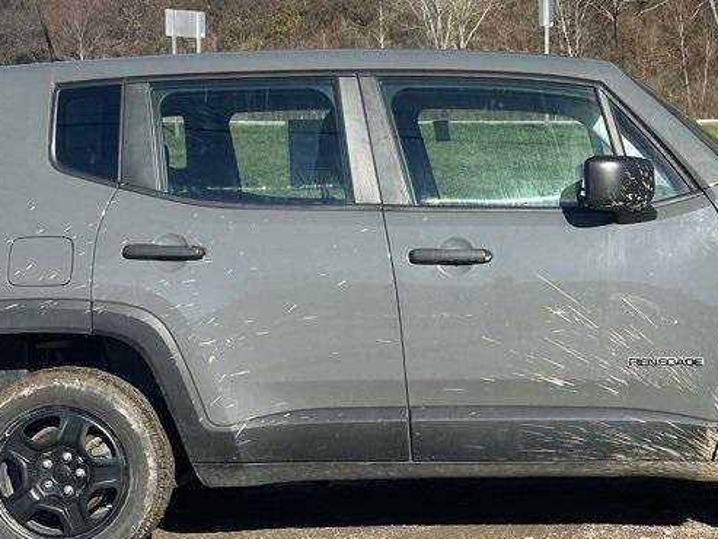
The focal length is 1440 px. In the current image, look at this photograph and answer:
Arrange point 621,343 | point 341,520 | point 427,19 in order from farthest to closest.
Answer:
point 427,19 → point 341,520 → point 621,343

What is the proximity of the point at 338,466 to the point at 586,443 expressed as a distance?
0.87 meters

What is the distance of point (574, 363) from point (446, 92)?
1.06m

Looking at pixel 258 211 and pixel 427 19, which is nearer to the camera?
pixel 258 211

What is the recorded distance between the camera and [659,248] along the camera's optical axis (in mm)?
4821

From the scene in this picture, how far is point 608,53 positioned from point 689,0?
4.49 m

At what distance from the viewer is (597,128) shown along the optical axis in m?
4.98

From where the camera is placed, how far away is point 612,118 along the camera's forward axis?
499cm

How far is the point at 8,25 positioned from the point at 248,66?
5622cm

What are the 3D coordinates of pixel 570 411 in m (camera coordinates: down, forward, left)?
(0.49, 4.89, -0.73)

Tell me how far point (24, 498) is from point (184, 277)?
991mm

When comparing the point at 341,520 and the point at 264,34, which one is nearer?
the point at 341,520

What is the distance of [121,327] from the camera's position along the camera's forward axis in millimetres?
4995

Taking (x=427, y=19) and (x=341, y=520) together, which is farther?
(x=427, y=19)

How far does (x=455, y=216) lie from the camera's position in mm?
4922

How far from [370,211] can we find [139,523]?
53.8 inches

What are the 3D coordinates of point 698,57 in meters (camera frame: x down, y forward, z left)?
(-9.37, 62.34, -14.97)

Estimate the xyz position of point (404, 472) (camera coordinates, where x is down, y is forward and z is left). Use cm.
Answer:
(71, 503, -16)

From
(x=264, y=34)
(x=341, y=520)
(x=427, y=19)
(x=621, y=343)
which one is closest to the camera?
(x=621, y=343)

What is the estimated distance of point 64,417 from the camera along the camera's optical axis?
5158 mm

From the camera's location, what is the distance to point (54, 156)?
5188 mm

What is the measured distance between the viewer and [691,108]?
46.8m

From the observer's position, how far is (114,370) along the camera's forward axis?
17.4 ft
